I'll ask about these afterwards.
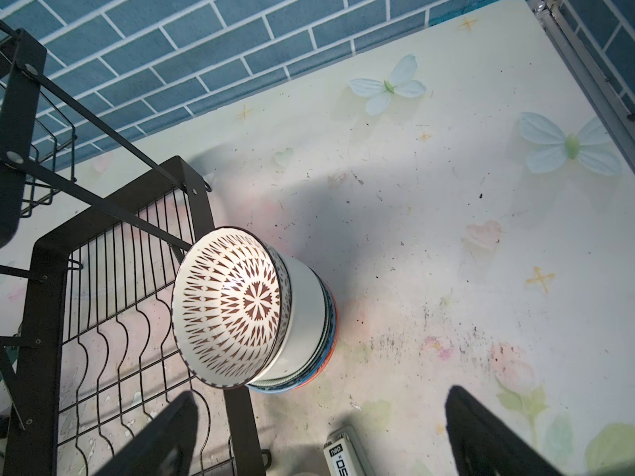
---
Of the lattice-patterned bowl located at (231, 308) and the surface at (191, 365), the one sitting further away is the lattice-patterned bowl located at (231, 308).
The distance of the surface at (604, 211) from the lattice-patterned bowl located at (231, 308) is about 392 mm.
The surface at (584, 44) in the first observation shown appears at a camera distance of 407 mm.
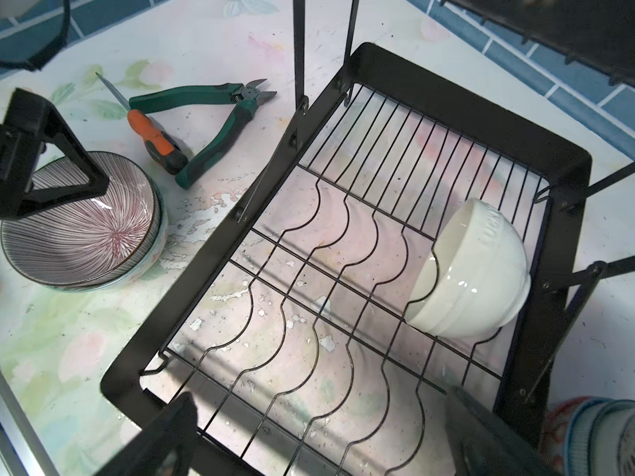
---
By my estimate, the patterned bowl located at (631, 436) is 145 mm from the camera.
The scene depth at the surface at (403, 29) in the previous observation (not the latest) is 469 mm.
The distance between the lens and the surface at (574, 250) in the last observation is 245 mm.
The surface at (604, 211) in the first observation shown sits 280 mm from the camera.
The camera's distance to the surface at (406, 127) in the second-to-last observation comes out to 386 mm.
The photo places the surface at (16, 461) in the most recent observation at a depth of 214 mm.
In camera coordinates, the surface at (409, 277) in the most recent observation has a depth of 291 mm.
